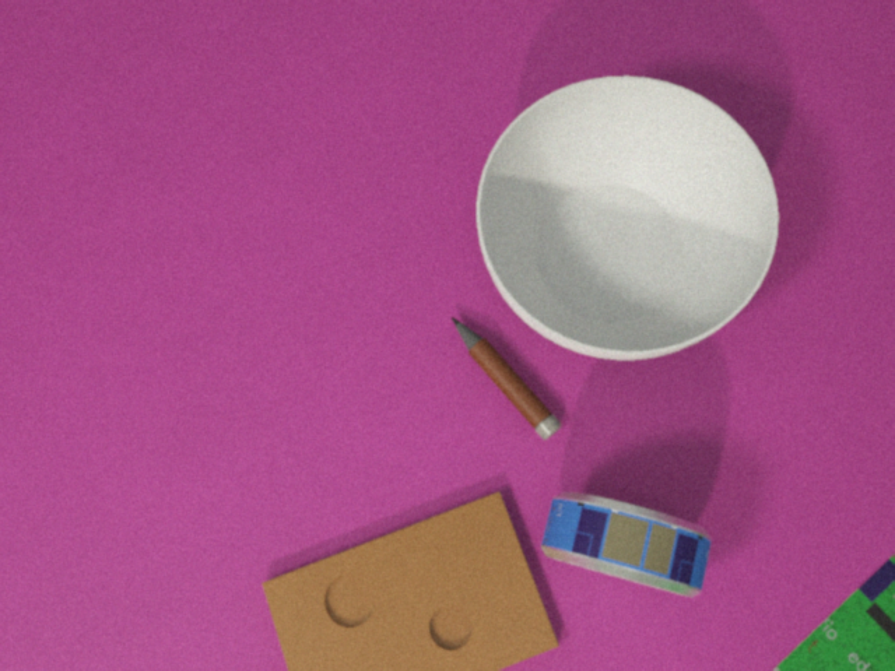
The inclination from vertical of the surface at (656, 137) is 31°.
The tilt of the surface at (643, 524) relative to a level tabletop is 2°.
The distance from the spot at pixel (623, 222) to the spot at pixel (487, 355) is 12.5 centimeters.
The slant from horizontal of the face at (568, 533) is 50°.
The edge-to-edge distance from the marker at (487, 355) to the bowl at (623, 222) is 3.1 centimeters.
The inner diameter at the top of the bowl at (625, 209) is 16.2 centimeters.
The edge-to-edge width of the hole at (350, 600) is 3.0 centimeters.
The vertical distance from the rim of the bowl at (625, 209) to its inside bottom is 6.9 centimeters.
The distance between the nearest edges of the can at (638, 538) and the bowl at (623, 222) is 7.5 centimeters.
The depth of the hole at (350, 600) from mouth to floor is 0.3 centimeters.
